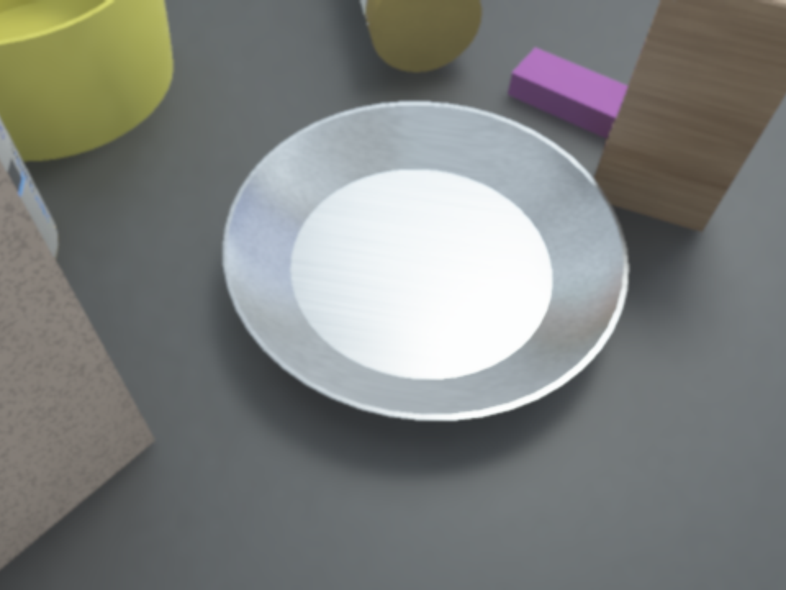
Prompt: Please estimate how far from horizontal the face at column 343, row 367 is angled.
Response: 35°

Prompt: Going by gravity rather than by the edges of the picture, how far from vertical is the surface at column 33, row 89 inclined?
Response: 2°

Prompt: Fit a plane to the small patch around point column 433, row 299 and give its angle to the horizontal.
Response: 0°

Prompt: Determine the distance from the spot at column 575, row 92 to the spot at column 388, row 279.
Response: 4.9 inches

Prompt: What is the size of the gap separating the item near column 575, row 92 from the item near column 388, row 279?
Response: 1.4 inches

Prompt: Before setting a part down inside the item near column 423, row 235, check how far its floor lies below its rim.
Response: 0.6 inches

